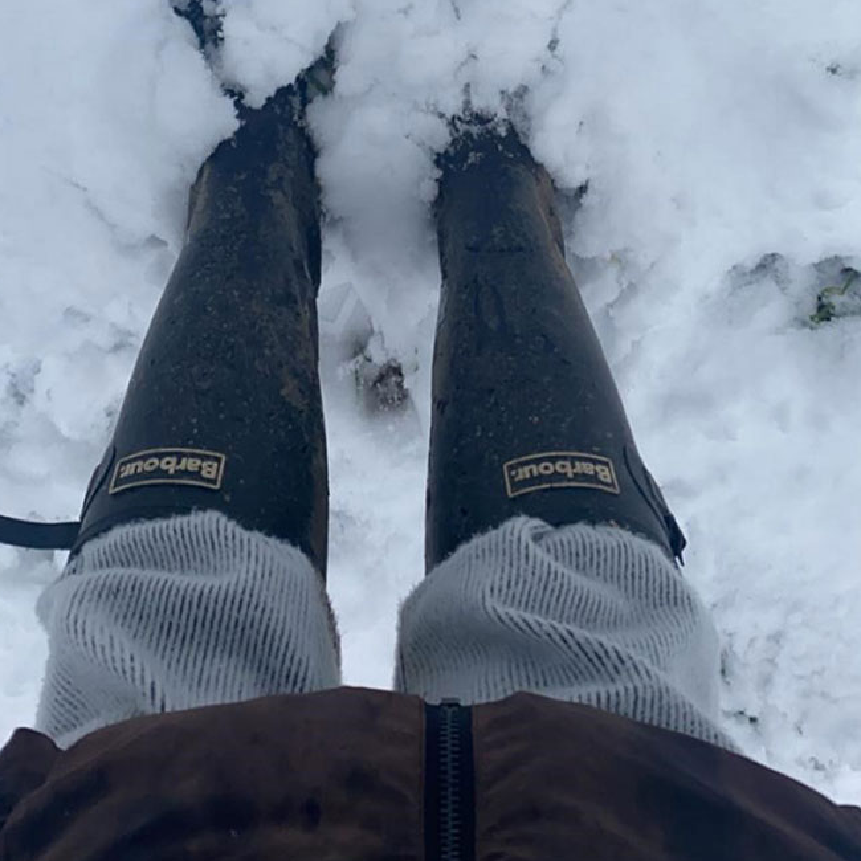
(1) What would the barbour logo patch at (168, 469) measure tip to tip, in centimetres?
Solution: 6.3 centimetres.
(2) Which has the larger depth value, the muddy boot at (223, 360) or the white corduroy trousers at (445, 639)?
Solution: The muddy boot.
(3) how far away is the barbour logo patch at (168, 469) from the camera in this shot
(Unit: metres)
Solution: 0.949 metres.
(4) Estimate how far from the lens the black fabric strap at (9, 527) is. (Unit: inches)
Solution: 39.7 inches.
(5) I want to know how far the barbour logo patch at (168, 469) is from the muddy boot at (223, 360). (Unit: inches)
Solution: 4.2 inches.
